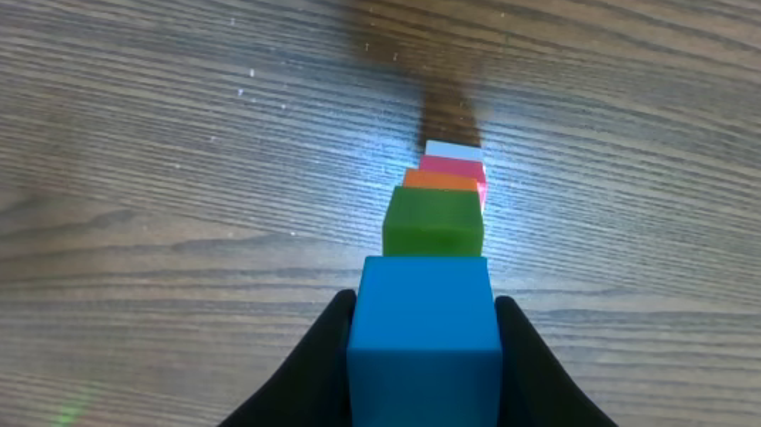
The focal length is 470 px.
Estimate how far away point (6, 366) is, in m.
0.27
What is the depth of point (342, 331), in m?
0.08
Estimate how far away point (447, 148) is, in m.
0.21
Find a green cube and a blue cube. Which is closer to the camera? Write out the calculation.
Green cube: pixel (423, 227), depth: about 12.7 cm
Blue cube: pixel (423, 348), depth: about 7.7 cm
Comparison: 7.7 < 12.7
Closer to the camera: blue cube
